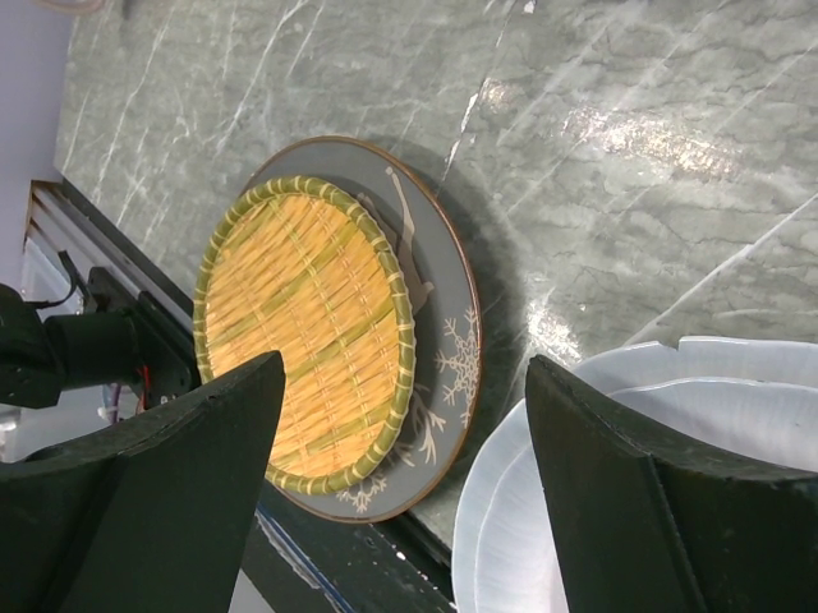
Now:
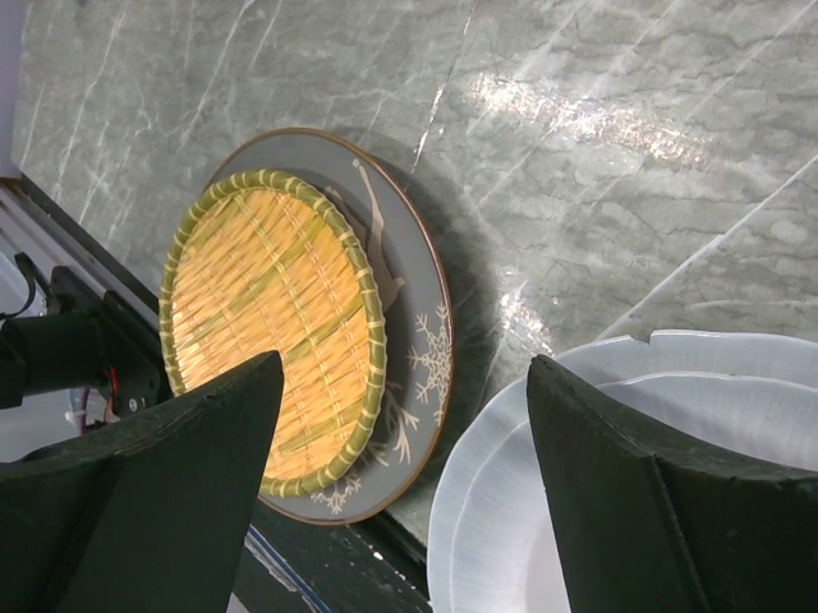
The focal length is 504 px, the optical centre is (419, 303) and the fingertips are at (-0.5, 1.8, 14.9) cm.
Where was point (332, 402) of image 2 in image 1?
[361, 403]
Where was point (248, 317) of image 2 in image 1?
[279, 318]
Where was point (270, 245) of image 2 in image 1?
[302, 249]
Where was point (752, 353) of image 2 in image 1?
[780, 360]
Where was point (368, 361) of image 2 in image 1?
[397, 363]
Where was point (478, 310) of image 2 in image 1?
[505, 316]
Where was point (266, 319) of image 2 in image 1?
[297, 321]
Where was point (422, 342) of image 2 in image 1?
[450, 346]
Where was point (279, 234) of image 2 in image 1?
[312, 238]
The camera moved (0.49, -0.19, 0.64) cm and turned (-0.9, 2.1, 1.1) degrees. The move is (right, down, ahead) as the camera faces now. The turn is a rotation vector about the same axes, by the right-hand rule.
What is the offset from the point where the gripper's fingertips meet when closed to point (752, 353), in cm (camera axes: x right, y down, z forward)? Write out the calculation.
Match in image 1: (780, 360)
Lens distortion: small
With the camera's turn undone = (780, 360) rotated by (0.9, -2.1, -1.1) degrees = (753, 344)
Disparity in y = 344 − 353 = -9 px, too small to triangulate
Depth ≈ 13.7 cm
Right of the camera ≈ 9.2 cm
Down from the camera ≈ 1.4 cm
From the fingertips = (right, down, depth) − fingertips = (9.2, 1.4, 13.7) − (-0.5, 1.8, 14.9) = (9.7, -0.4, -1.2) cm
Between the fingers? no
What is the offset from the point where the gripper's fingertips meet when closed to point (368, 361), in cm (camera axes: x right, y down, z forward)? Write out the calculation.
Match in image 1: (397, 363)
Lens distortion: small
With the camera's turn undone = (397, 363) rotated by (0.9, -2.1, -1.1) degrees = (380, 356)
Disparity in x = 380 − 368 = 12 px
Pixels from centre = 380 − 419 = -39 px
Depth = (focal length × move right − pixels from centre × move ahead) / disparity = (504 × 0.49 − (-39) × 0.64) / 12 = (246.96 − (-24.96)) / 12 = 271.92 / 12 = 22.7 cm
Right of the camera = (x − centre x) × depth / focal length = (368 − 419) × 22.7 / 504 = -2.3 cm
Down from the camera = (y − centre y) × depth / focal length = (361 − 303) × 22.7 / 504 = 2.6 cm
From the fingertips = (right, down, depth) − fingertips = (-2.3, 2.6, 22.7) − (-0.5, 1.8, 14.9) = (-1.8, 0.8, 7.8) cm
Between the fingers? no
